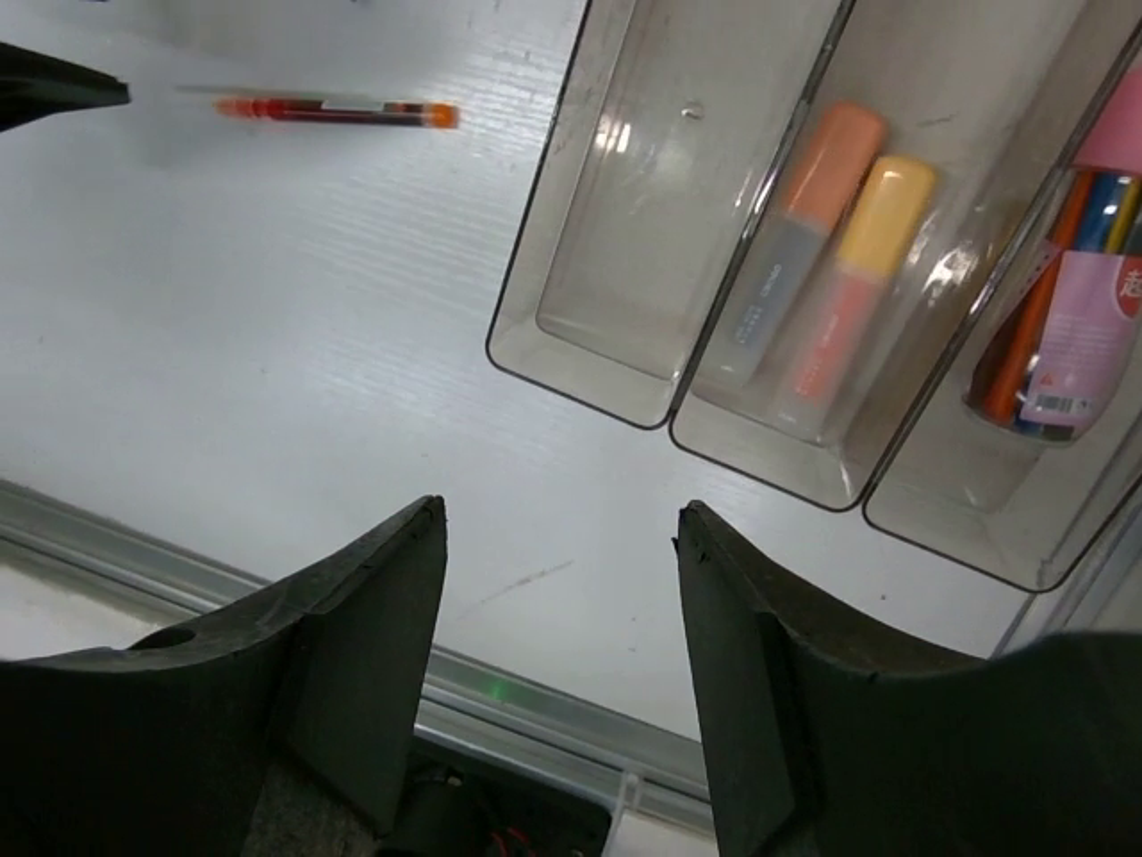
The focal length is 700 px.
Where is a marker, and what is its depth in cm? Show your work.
Position in the image: (846, 141)
Endpoints: (720, 381), (863, 107)
Apparent size = sqrt((863 - 720)^2 + (381 - 107)^2) = 309 px
True size: about 12.3 cm
Distance = focal length * true size / apparent size = 700 * 12.3 / 309 = 27.9 cm
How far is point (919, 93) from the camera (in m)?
0.265
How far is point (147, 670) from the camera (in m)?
0.056
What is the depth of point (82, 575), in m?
0.467
